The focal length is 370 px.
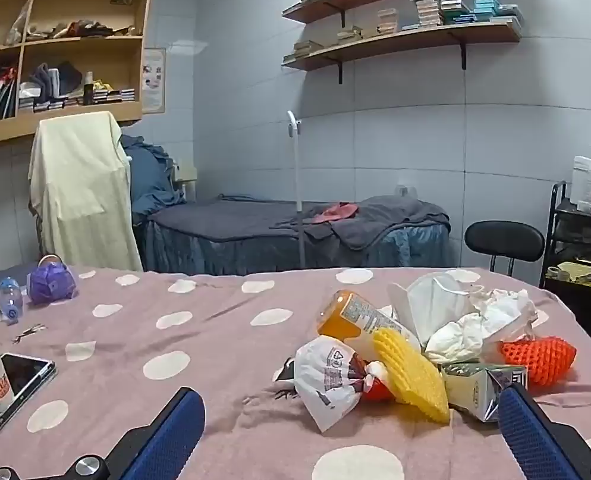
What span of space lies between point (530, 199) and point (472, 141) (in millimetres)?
345

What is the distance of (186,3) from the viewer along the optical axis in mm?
2803

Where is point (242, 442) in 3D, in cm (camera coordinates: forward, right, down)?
(28.6, -5.2, 17.6)

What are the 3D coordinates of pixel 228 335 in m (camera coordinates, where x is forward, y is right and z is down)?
(0.533, -0.104, 0.140)

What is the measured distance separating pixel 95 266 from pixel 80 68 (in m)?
1.173

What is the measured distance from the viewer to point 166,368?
0.455m

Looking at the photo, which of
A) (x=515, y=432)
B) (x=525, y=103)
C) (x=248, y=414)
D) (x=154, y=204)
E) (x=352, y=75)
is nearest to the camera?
(x=515, y=432)

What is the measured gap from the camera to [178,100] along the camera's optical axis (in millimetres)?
2951

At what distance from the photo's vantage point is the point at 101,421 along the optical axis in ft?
1.115

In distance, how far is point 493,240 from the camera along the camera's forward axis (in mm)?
1193

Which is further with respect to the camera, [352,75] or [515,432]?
[352,75]

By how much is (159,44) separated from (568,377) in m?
3.433

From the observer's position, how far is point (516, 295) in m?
0.360

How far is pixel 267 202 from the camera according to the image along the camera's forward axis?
223.8cm

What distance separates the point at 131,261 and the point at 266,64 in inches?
60.21

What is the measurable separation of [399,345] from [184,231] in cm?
158.1

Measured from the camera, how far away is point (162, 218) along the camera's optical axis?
2054 mm

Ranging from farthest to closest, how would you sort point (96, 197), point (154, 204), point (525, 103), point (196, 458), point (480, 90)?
point (154, 204)
point (96, 197)
point (480, 90)
point (525, 103)
point (196, 458)

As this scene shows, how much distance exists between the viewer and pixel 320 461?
9.73 inches

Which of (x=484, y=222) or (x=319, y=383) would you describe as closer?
(x=319, y=383)

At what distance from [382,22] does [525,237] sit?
1101 mm

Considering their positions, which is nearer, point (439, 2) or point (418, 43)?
point (439, 2)

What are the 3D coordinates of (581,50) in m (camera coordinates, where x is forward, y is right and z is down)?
(0.937, 1.032, -0.785)
